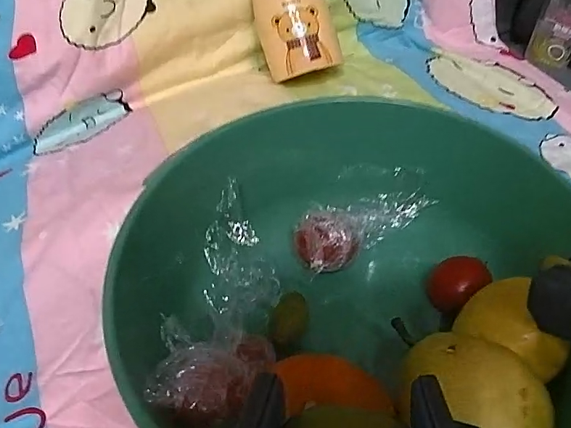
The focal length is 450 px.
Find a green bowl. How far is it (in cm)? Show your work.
Position in the image: (502, 208)
Edge pixels: (291, 103), (389, 385)
Size in the image = √((389 − 291)² + (385 − 103)²) = 299 px
Physical size ≈ 14.7 cm
Depth = focal length × physical size / size in the image = 450 × 14.7 / 299 = 22.1 cm
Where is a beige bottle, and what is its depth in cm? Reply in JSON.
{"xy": [292, 22], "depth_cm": 34.0}
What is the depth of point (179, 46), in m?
0.36
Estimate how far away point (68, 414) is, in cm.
18.2
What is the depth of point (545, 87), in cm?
48.0
